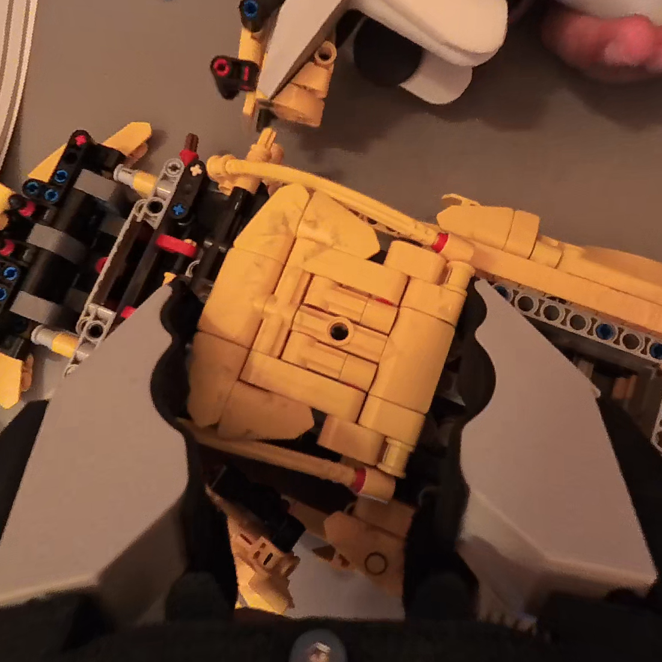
- farther item, pixel (91, 380) vs pixel (132, 519): pixel (91, 380)
- viewer distance to pixel (286, 353) (cm): 12.2
- farther one between pixel (0, 228) and pixel (127, 553): pixel (0, 228)
- pixel (617, 499) distance to camera (cm): 7.1
- pixel (558, 392) range from camera (cm): 9.1
- point-to-point distance pixel (132, 519)–pixel (0, 228) (cm): 15.2
- pixel (127, 553) → pixel (91, 380) length (cm): 4.0
